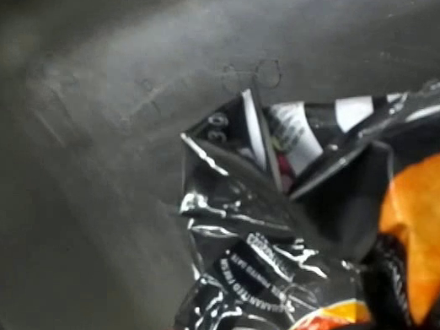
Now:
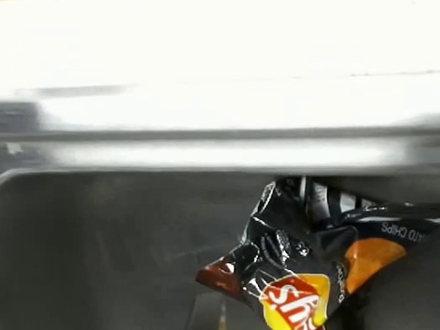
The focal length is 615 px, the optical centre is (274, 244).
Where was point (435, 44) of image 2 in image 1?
out of view
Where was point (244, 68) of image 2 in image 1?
out of view
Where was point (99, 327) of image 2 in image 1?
[85, 217]
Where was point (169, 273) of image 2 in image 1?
[136, 132]
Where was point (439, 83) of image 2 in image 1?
out of view
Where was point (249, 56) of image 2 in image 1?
out of view
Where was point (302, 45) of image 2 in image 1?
out of view
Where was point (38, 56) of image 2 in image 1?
out of view
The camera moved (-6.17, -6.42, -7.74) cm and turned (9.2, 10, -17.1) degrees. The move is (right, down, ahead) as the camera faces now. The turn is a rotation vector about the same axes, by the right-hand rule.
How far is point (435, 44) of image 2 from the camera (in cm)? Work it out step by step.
Match in image 1: out of view, so can't triangulate
Depth ~ 24.1 cm
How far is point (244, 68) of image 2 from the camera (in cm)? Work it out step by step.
Match in image 1: out of view, so can't triangulate
Depth ~ 26.5 cm
